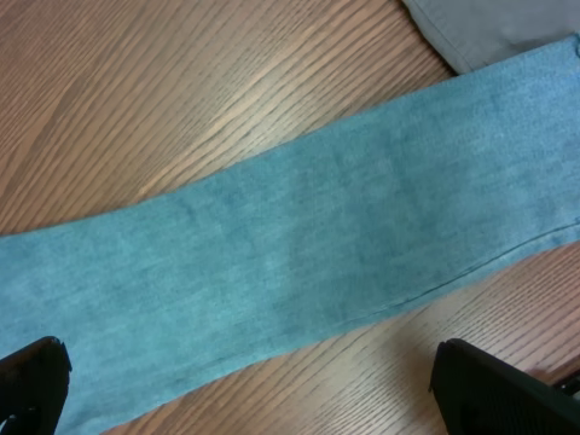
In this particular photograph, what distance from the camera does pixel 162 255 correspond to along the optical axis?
1.204 ft

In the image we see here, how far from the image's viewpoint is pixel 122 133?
35.6 centimetres

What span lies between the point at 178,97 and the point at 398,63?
0.192 m

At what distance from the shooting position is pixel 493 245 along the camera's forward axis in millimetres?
342

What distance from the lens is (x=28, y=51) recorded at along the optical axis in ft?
1.156

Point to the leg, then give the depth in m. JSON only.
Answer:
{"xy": [289, 242], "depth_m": 0.357}

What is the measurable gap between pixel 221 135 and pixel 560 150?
0.270 meters

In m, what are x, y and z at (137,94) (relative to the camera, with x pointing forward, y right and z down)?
(0.351, -0.142, -0.114)

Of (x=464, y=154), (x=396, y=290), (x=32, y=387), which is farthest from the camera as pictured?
(x=396, y=290)

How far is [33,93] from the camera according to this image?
1.171 ft

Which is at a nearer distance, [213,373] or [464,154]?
[464,154]

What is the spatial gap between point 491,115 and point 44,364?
33.5cm

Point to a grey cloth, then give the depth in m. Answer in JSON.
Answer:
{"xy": [471, 29], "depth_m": 0.307}

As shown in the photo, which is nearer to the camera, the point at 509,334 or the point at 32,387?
the point at 32,387

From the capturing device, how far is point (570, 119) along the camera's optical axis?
312mm

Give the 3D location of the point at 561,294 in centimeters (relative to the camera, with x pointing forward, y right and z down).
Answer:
(34.8, 22.4, 6.4)

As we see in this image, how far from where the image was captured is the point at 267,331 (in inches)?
14.53

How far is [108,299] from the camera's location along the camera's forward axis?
1.232 feet

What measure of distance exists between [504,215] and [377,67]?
0.525 feet
